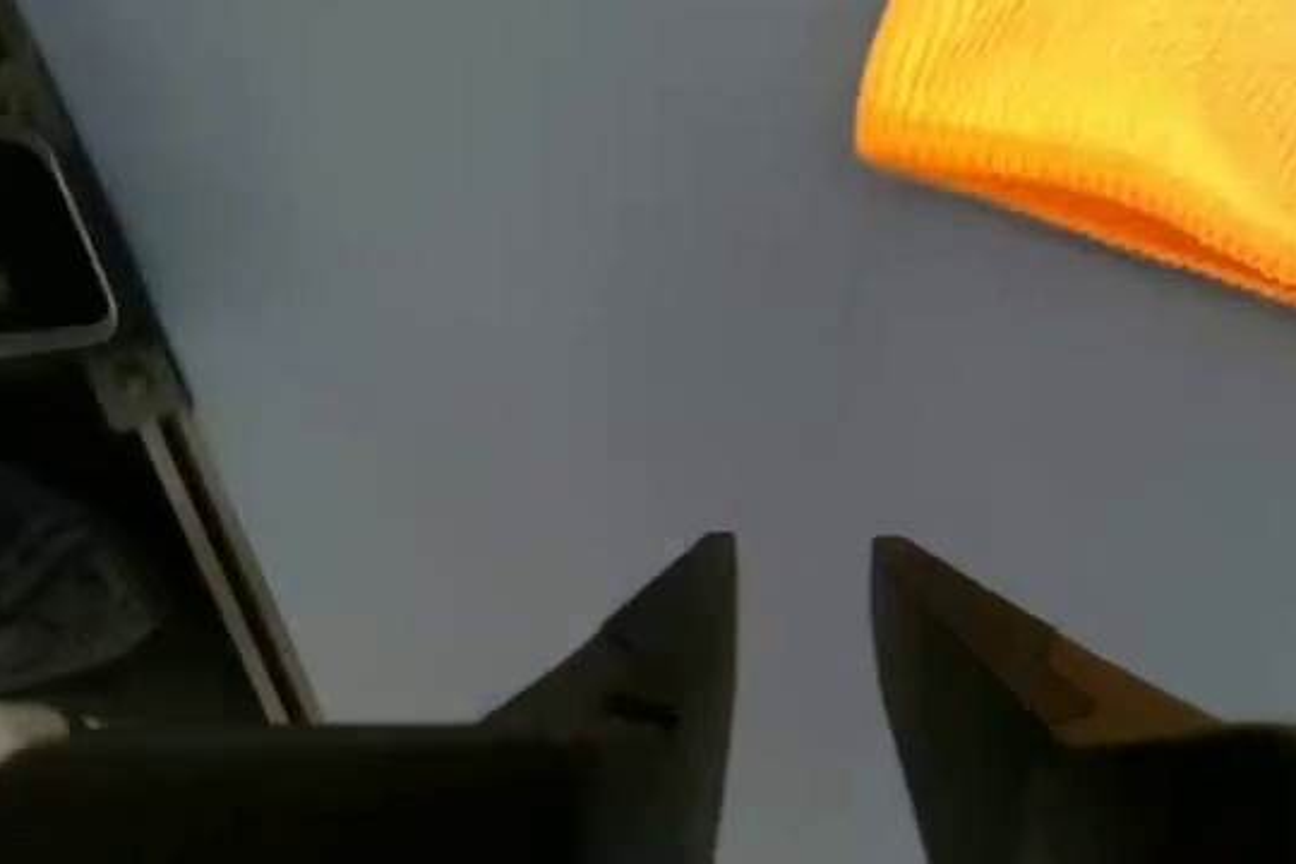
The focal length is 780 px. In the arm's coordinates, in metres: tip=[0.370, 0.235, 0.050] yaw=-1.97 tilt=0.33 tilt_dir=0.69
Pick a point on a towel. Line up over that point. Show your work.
Towel: at (1203, 133)
Spot straight below the gripper: (846, 482)
Offset right in the image: about 0.056 m
Offset up in the image: about 0.063 m
Image right, in the arm's axes = (cos(yaw), sin(yaw)) = (cos(-1.97), sin(-1.97)) = (-0.389, -0.921)
Image up, in the arm's axes = (-sin(yaw), cos(yaw)) = (0.921, -0.389)
Move = offset right * image right + offset up * image up = 0.056 * (-0.389, -0.921) + 0.063 * (0.921, -0.389) = (0.036, -0.076) m
Goal = tip + move = (0.370, 0.235) + (0.036, -0.076) = (0.406, 0.159) m
Distance to move = sqrt(0.036^2 + (-0.076)^2) = 0.084 m
Lined up before moving (within 0.02 m)? 0.084 >= 0.02, so no
